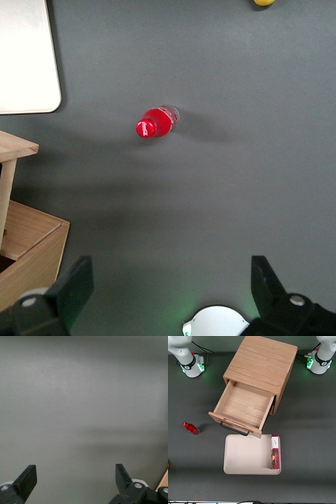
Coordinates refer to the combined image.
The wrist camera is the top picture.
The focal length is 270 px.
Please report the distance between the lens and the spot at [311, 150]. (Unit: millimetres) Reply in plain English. The distance between the lens and the spot at [311, 150] is 552 millimetres.
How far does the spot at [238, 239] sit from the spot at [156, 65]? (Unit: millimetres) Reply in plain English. The direct distance between the spot at [156, 65] and the spot at [238, 239] works out to 434 millimetres.
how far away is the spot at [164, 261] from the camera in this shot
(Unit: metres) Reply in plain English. The estimated depth of the spot at [164, 261] from the camera is 0.68 metres.
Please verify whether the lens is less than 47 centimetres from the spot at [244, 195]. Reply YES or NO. NO
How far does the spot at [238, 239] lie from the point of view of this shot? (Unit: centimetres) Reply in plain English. Along the camera's viewing axis, the spot at [238, 239] is 63 centimetres out.
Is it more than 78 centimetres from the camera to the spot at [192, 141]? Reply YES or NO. NO
